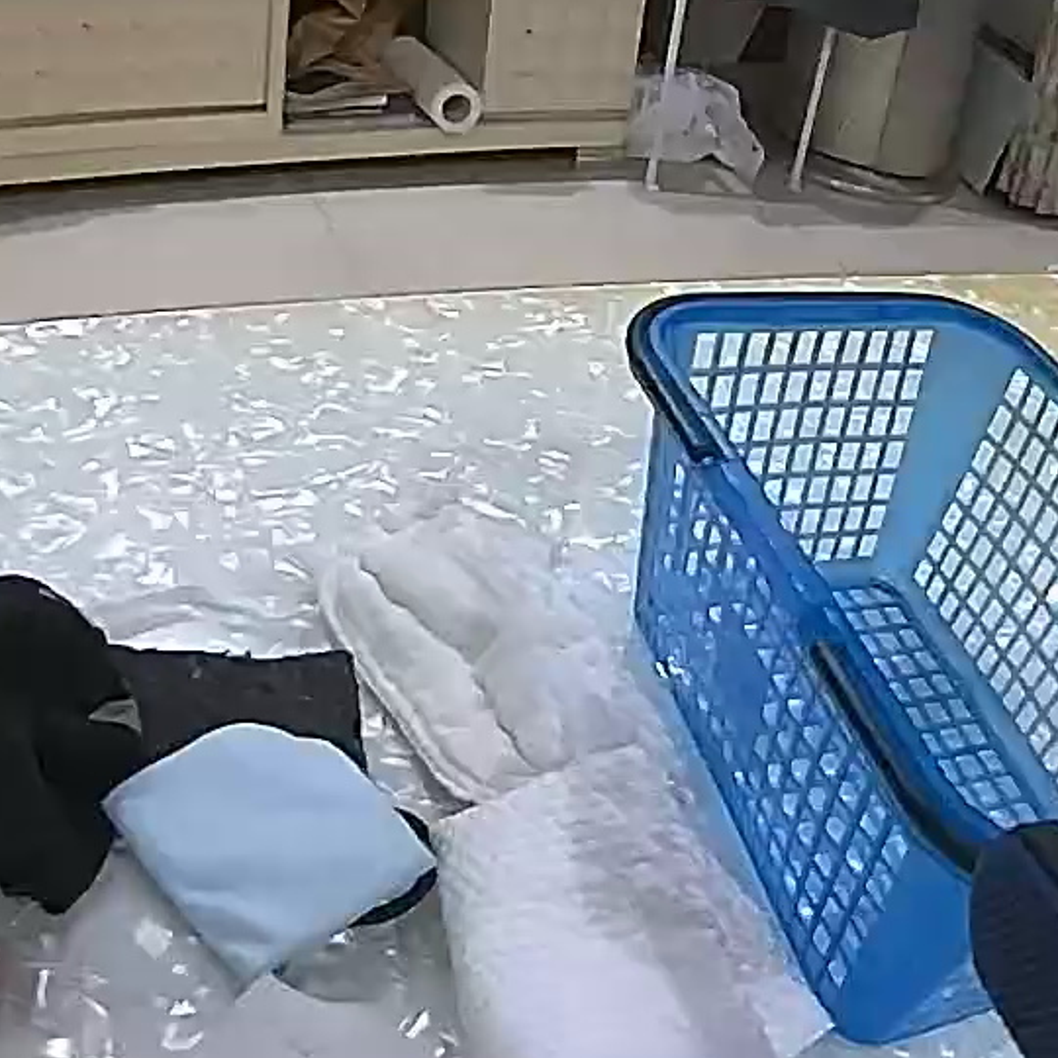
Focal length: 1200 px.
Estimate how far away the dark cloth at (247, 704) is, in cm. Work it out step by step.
Physical size ≈ 8.2 cm
Endpoints: (134, 702), (362, 708)
Size in pixels = √((362 − 134)² + (708 − 702)²) = 228 px
Depth = focal length × physical size ÷ size in pixels = 1200 × 8.2 ÷ 228 = 43.2 cm
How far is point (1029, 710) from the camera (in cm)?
44.3
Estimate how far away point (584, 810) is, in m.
0.368
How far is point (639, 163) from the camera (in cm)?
201.7
